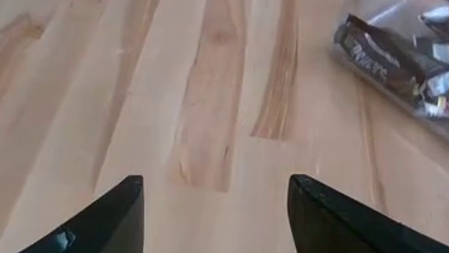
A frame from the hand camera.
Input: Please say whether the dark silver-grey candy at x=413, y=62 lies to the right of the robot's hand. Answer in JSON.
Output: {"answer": true}
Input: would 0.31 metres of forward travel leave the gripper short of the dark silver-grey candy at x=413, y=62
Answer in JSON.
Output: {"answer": false}
